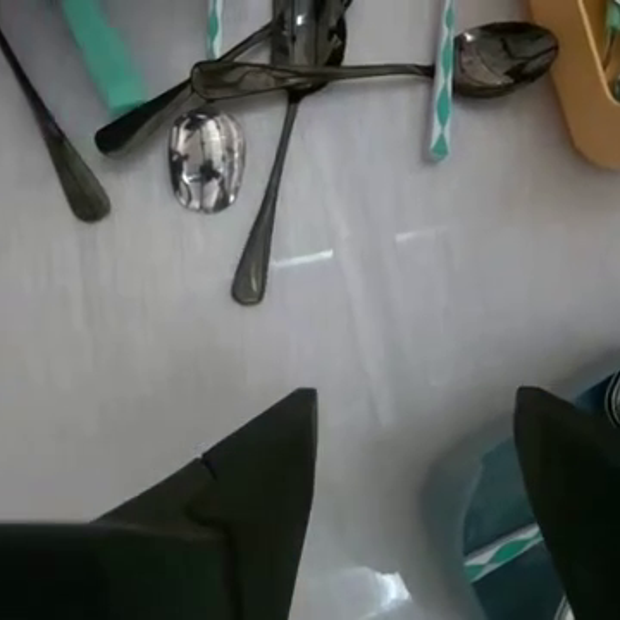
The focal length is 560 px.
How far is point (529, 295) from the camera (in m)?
0.324
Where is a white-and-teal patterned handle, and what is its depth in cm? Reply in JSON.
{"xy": [445, 59], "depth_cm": 31.3}
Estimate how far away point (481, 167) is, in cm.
32.4
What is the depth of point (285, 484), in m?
0.079
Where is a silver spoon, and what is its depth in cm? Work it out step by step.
Pixel: (207, 148)
Opposite edges: (207, 107), (207, 212)
Size in pixels = 212 - 107 = 105 px
Real size ≈ 5.3 cm
Depth = focal length × real size / size in pixels = 560 × 5.3 / 105 = 28.3 cm
